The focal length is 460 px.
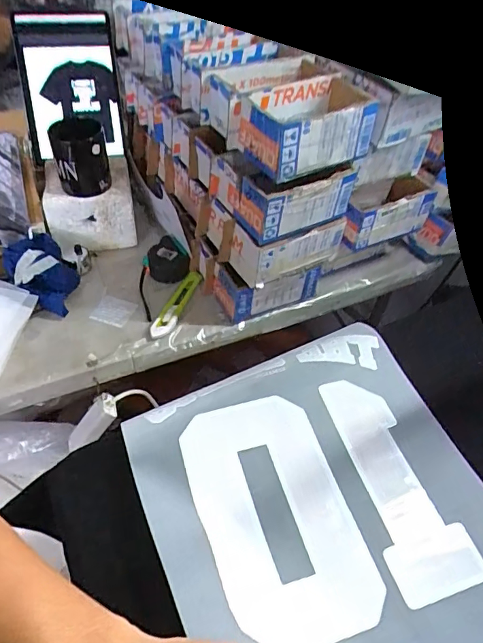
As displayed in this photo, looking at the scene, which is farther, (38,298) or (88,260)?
(88,260)

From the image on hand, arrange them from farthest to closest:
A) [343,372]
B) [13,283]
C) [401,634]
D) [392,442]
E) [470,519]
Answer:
1. [13,283]
2. [343,372]
3. [392,442]
4. [470,519]
5. [401,634]

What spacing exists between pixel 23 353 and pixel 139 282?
8.28 inches

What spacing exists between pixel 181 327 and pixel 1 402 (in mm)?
272

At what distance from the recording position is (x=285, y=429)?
0.462 m

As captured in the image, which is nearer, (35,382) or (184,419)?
(184,419)

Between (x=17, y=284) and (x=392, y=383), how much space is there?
56.4 cm

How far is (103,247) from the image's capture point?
83.7 cm

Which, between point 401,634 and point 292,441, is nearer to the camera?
point 401,634

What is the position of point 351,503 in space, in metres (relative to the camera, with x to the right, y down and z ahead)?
(0.102, 0.168, 0.428)

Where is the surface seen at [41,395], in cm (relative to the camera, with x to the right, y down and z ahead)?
(-28.2, 10.5, 65.3)

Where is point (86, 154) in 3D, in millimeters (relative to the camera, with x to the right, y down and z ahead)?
(-242, -262, 725)

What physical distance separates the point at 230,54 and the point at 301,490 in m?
0.594

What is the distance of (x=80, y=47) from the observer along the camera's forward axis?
787 mm

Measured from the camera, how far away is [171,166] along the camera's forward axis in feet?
2.568

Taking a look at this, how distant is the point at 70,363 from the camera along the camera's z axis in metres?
0.673

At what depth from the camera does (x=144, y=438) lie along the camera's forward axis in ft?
1.444

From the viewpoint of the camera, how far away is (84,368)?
67.1 cm

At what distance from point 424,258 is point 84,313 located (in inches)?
24.34

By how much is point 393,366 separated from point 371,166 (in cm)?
34.2

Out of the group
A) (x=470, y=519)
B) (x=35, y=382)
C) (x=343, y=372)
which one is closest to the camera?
(x=470, y=519)

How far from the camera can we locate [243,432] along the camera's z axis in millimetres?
455

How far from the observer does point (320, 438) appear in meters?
0.465
